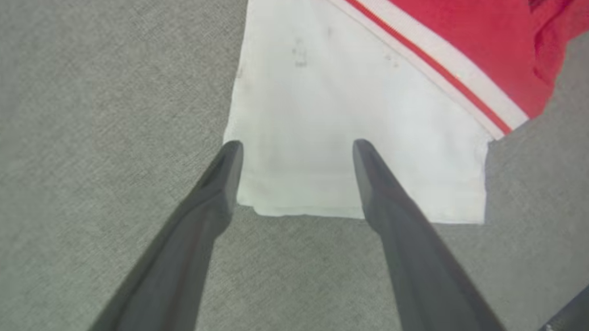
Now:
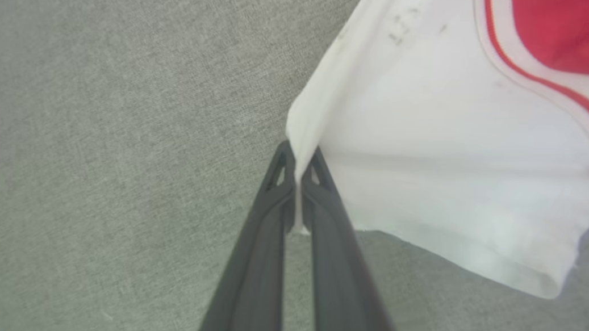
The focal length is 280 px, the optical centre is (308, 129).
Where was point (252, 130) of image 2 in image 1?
[20, 174]
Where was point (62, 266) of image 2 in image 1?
out of view
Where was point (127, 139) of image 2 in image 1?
out of view
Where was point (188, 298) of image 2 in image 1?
[21, 325]
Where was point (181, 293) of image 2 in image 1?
[14, 322]
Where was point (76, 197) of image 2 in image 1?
out of view
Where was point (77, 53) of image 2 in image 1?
out of view
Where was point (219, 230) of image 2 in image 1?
[22, 263]
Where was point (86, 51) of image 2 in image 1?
out of view
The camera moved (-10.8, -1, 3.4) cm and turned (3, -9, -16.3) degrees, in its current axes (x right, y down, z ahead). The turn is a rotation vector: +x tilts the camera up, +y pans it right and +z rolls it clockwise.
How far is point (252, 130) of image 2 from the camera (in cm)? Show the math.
In image 1: (20, 174)
Lens distortion: too large to triangulate
Depth ≈ 13.3 cm
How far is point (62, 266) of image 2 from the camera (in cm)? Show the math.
In image 1: out of view, so can't triangulate
Depth ≈ 14.8 cm
